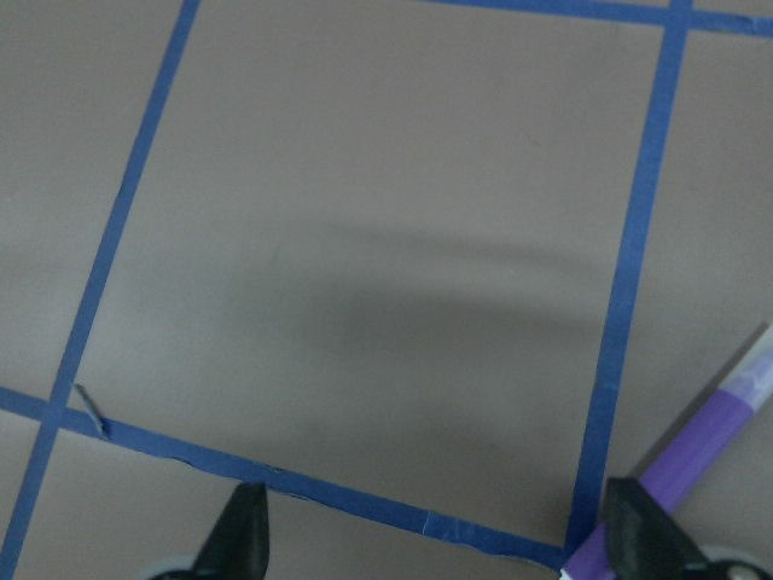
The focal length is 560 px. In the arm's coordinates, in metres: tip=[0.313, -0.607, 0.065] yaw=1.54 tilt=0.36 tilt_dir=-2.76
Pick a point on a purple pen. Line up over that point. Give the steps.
Purple pen: pixel (742, 393)
Spot straight below the gripper: (448, 469)
Gap right in the picture ≈ 0.110 m
Gap up in the picture ≈ 0.027 m
Picture right, in the arm's axes = (cos(yaw), sin(yaw)) = (cos(1.54), sin(1.54)) = (0.031, 1.000)
Picture up, in the arm's axes = (-sin(yaw), cos(yaw)) = (-1.000, 0.031)
Move = gap right × picture right + gap up × picture up = 0.110 × (0.031, 1.000) + 0.027 × (-1.000, 0.031) = (-0.024, 0.111) m
Target = tip + move = (0.313, -0.607) + (-0.024, 0.111) = (0.289, -0.496) m
Length of the move = √((-0.024)² + 0.111²) = 0.114 m
Lined up before moving (within 0.02 m)? 0.114 ≥ 0.02, so no
